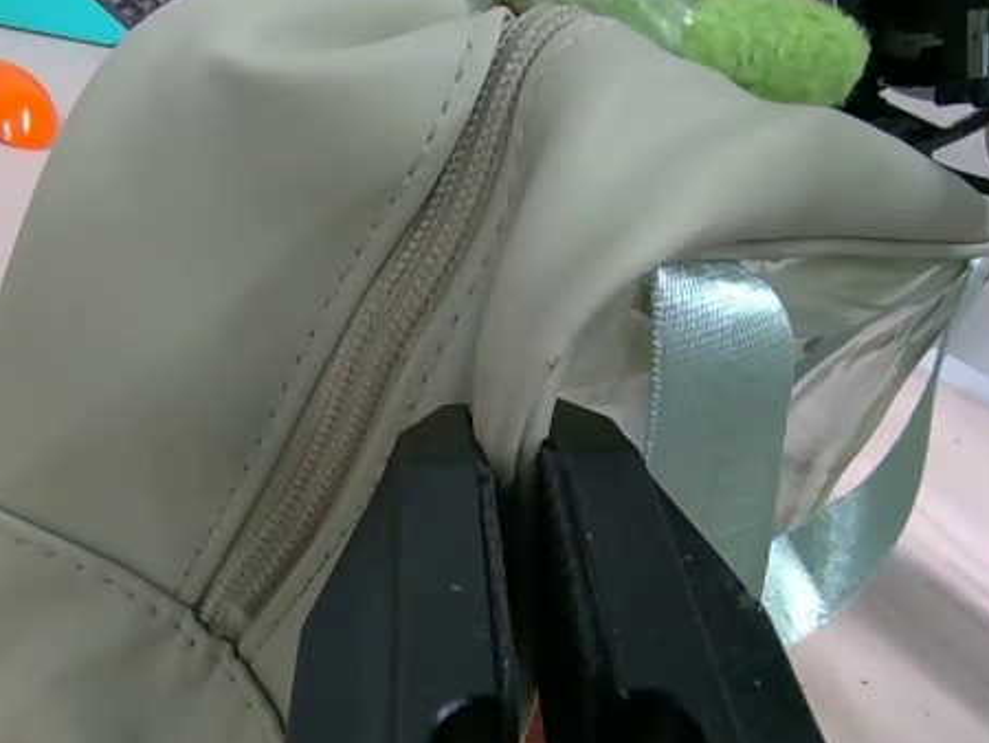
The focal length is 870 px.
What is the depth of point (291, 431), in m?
0.112
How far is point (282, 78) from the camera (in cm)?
10.6
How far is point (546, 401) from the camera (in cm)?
8.9
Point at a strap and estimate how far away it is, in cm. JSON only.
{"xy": [724, 361], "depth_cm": 10.5}
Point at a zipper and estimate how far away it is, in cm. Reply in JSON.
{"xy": [354, 387], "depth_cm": 10.9}
